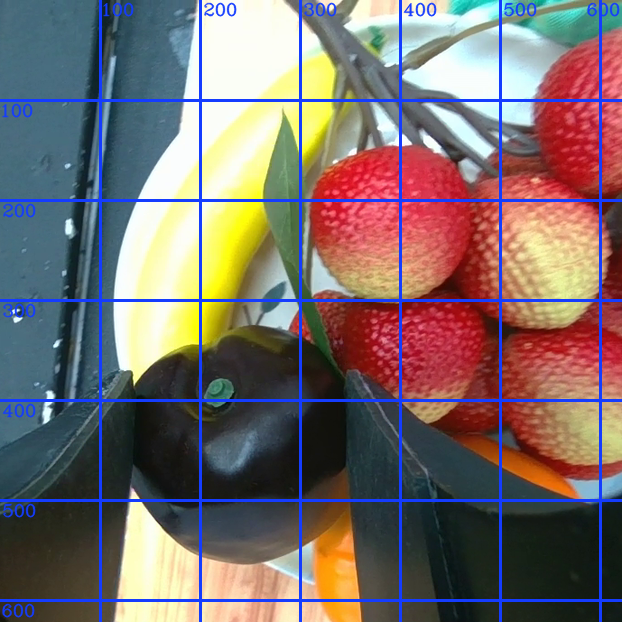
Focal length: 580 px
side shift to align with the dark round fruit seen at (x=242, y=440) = Right: 0.2cm.
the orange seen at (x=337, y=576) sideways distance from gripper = Right: 3.2cm.
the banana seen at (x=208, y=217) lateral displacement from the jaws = Left: 0.9cm.
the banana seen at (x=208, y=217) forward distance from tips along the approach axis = 6.7cm.
